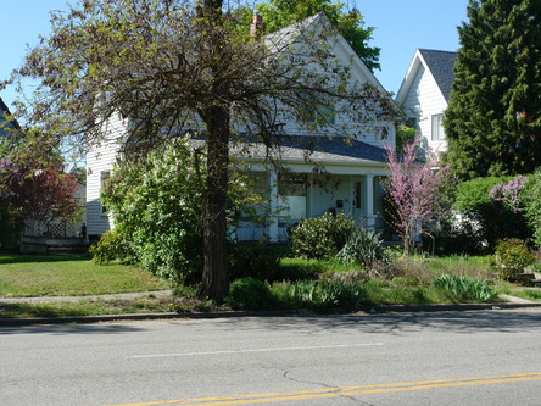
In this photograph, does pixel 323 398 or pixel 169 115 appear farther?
pixel 169 115

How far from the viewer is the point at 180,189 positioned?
18.8 m

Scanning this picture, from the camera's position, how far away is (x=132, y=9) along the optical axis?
1442cm

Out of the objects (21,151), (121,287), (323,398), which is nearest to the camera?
(323,398)

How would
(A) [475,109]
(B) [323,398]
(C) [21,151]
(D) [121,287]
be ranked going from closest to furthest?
(B) [323,398]
(C) [21,151]
(D) [121,287]
(A) [475,109]

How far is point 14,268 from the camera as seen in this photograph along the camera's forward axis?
68.4 ft

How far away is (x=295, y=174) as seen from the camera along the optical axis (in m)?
28.2

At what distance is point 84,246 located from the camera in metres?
29.8

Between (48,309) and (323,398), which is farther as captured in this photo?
(48,309)

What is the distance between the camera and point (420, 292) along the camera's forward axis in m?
18.3

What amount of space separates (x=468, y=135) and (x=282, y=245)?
35.4 ft

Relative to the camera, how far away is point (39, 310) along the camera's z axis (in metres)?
14.7

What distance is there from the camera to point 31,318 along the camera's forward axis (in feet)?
46.1

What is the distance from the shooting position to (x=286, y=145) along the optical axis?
1070 inches

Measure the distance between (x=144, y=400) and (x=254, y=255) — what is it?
476 inches

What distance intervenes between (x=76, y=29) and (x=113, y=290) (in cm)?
635

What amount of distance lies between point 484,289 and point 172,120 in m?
8.65

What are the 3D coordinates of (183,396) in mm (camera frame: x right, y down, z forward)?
(-877, 1949, 7708)

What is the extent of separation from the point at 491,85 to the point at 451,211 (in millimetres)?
5803

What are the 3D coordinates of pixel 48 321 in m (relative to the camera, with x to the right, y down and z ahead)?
(-4.15, 2.21, 14.18)

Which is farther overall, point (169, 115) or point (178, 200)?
point (178, 200)

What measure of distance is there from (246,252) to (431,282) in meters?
4.92

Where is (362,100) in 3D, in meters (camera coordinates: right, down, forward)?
(1.88, -2.09, 15.76)
